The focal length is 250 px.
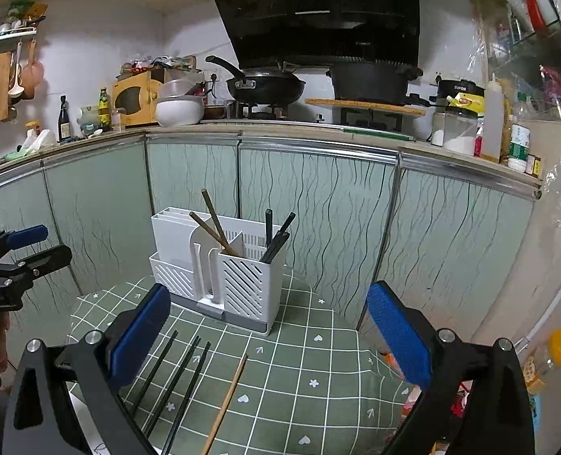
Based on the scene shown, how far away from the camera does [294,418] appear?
0.27m

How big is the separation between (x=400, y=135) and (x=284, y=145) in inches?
12.68

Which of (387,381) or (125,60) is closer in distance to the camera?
(387,381)

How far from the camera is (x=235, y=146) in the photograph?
69.7cm

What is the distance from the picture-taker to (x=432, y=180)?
1.640ft

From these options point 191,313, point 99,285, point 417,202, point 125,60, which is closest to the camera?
point 191,313

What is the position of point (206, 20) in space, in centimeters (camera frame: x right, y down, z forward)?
(-43.7, -127.9, 106.6)

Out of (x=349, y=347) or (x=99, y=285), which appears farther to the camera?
(x=99, y=285)

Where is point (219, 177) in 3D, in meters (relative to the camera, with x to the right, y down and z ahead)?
(-0.196, -0.161, 0.762)

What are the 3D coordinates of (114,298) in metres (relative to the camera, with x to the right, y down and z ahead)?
(-0.362, 0.161, 0.436)

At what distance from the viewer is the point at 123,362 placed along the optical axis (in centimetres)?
6.0

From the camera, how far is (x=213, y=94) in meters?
1.27

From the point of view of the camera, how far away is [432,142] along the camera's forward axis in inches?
23.69

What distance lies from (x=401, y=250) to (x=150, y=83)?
1269 mm

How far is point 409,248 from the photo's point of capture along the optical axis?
0.59 m

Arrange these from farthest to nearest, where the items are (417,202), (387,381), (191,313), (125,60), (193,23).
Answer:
1. (193,23)
2. (125,60)
3. (417,202)
4. (191,313)
5. (387,381)

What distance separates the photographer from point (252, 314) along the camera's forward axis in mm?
394

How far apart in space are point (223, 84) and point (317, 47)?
602mm

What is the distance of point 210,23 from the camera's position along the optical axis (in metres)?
1.07

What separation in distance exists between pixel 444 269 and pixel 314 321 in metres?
0.41

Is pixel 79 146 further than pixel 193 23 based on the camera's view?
No

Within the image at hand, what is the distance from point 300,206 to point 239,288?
0.37 m

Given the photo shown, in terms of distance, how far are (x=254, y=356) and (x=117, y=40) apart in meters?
1.71
